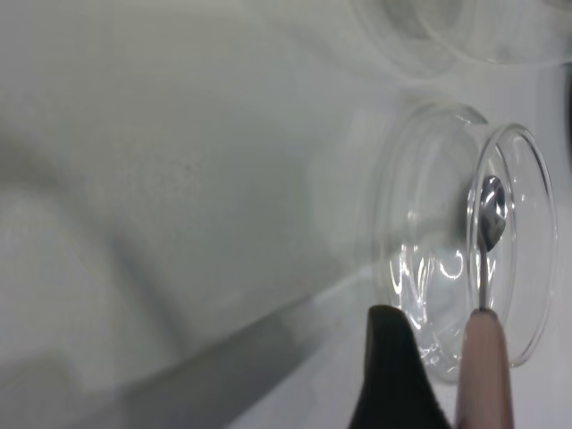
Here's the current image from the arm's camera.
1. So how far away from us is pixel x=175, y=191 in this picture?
Estimated at 10.2 centimetres.
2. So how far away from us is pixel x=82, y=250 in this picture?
Estimated at 8.8 centimetres.
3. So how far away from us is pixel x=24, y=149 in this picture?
Estimated at 8.1 centimetres.
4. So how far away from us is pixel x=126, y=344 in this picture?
Estimated at 9.4 centimetres.
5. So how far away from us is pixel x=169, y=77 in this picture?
Estimated at 10.0 centimetres.
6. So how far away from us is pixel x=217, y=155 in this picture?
Estimated at 10.9 centimetres.
